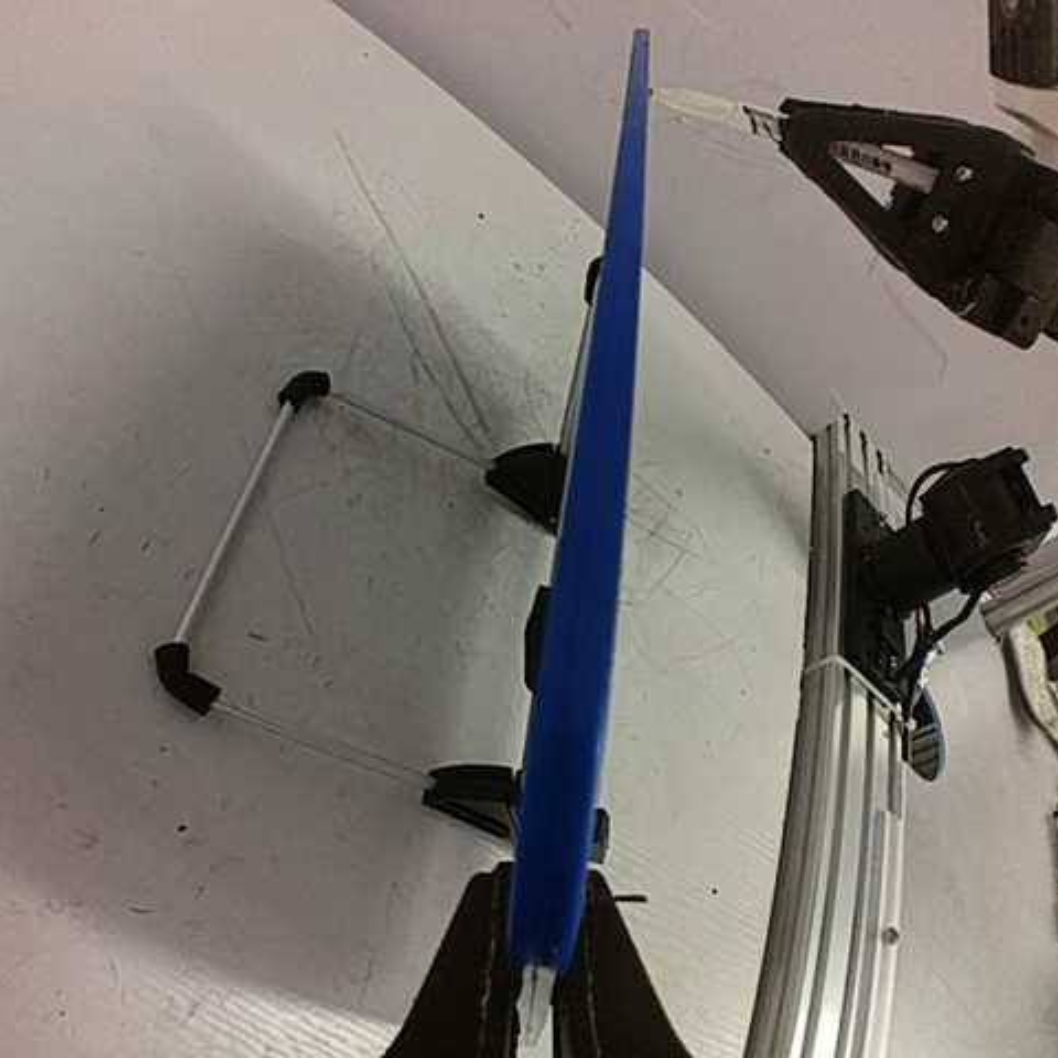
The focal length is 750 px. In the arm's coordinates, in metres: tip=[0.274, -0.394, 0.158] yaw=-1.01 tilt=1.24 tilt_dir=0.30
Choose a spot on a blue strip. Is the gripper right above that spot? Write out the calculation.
Blue strip: pixel (569, 706)
Going straight down, the gripper lands at: (234, 951)
Offset right in the picture ≈ -0.029 m (measured parallel to the ground, though from here the point appears right of the landing spot)
Offset up in the picture ≈ 0.005 m
Picture right, in the arm's axes = (cos(yaw), sin(yaw)) = (cos(-1.01), sin(-1.01)) = (0.532, -0.847)
Picture up, in the arm's axes = (-sin(yaw), cos(yaw)) = (0.847, 0.532)
Move = offset right × picture right + offset up × picture up = -0.029 × (0.532, -0.847) + 0.005 × (0.847, 0.532) = (-0.011, 0.027) m
Goal = tip + move = (0.274, -0.394) + (-0.011, 0.027) = (0.263, -0.367) m
Length of the move = √((-0.011)² + 0.027²) = 0.029 m
Lined up (within 0.02 m)? 0.029 ≥ 0.02, so no
